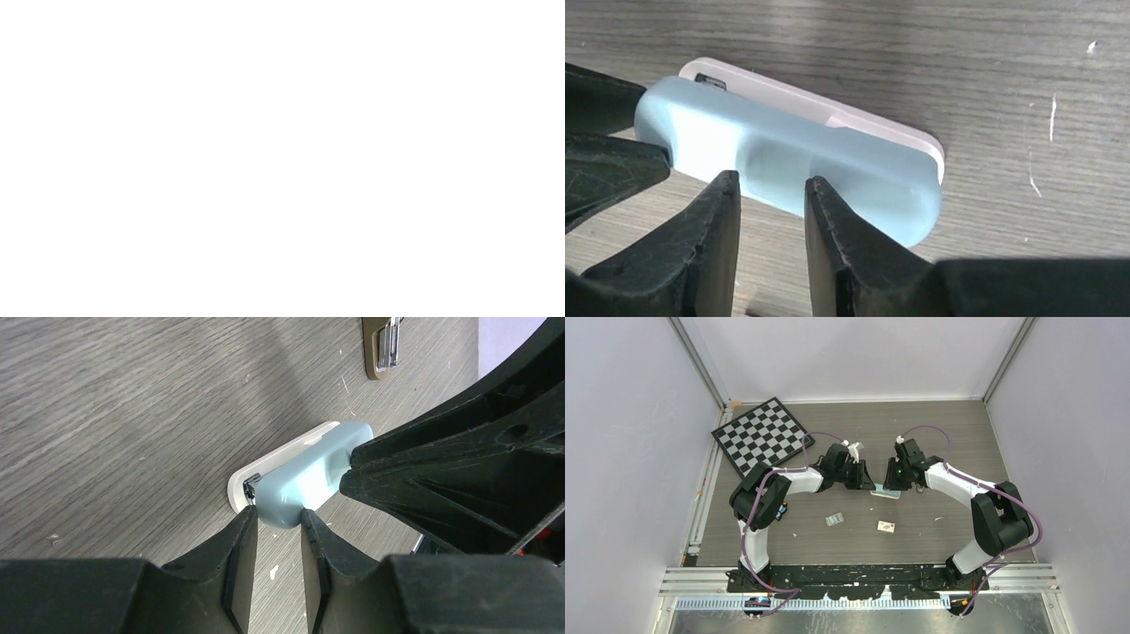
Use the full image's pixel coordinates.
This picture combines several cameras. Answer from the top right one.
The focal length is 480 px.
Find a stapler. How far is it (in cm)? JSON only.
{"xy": [805, 156], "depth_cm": 14.7}
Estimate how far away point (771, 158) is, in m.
0.150
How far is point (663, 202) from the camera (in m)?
0.230
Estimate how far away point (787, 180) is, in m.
0.151
